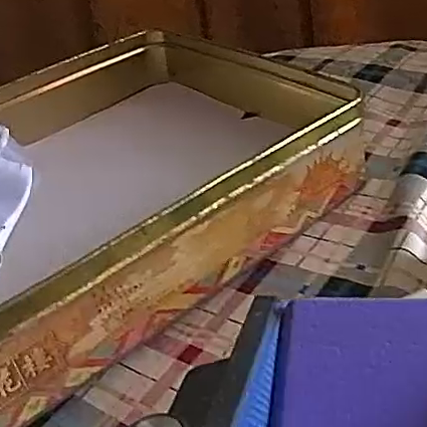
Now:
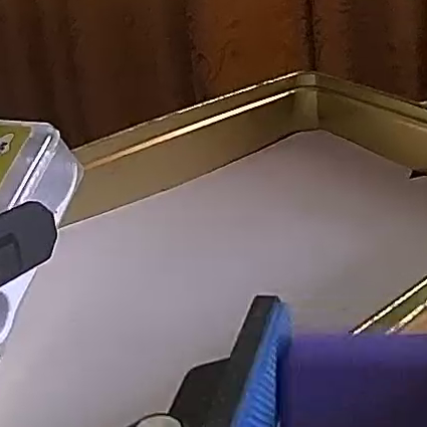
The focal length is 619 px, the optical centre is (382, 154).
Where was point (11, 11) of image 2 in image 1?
out of view
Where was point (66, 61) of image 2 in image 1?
out of view
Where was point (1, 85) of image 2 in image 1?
out of view
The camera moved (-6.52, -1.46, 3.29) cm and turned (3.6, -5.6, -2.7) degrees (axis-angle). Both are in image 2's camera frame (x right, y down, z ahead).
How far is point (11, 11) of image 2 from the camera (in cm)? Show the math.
Match in image 1: out of view, so can't triangulate
Depth by eye ≈ 112.5 cm
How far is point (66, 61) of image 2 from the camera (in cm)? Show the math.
Match in image 1: out of view, so can't triangulate
Depth by eye ≈ 107.9 cm
